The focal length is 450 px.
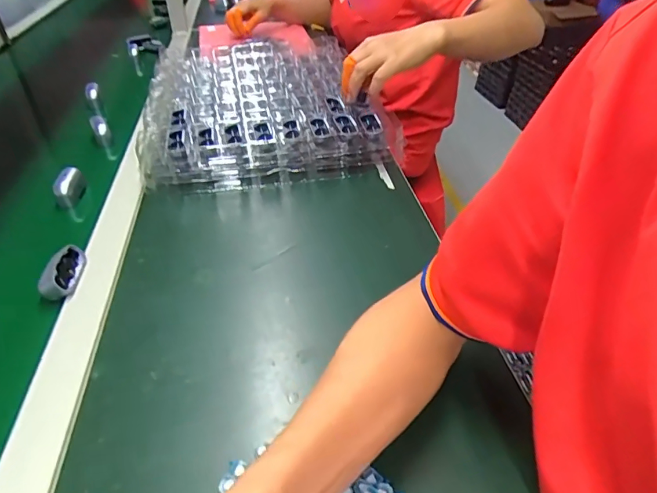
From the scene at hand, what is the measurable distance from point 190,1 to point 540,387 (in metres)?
1.645

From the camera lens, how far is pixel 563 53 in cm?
229.8

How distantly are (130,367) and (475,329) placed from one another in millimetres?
280

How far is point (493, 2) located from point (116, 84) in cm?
80.5

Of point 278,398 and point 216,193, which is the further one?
point 216,193

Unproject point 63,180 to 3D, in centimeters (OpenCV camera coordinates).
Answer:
(-33.0, -8.2, 56.5)

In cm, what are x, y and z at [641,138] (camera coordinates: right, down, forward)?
(13.0, -4.5, 18.8)

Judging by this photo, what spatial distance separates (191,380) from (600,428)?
0.952 ft

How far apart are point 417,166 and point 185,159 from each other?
60.8 cm

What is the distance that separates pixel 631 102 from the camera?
0.624ft

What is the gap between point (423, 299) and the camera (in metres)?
0.325

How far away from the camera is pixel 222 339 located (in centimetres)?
40.4

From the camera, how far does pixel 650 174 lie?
18.9 cm

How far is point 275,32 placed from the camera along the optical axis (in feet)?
3.698

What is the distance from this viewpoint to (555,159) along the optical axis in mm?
235

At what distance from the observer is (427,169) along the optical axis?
1.074 meters

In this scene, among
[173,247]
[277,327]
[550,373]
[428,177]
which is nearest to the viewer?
[550,373]

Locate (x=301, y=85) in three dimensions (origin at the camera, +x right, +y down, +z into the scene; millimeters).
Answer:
(-46, -273, 771)

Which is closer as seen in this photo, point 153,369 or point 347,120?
point 153,369

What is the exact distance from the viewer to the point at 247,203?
58.7 cm

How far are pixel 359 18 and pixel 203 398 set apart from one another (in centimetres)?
76.8

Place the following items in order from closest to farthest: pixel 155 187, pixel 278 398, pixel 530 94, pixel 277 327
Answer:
pixel 278 398 → pixel 277 327 → pixel 155 187 → pixel 530 94

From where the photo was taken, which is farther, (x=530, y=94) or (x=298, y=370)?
(x=530, y=94)
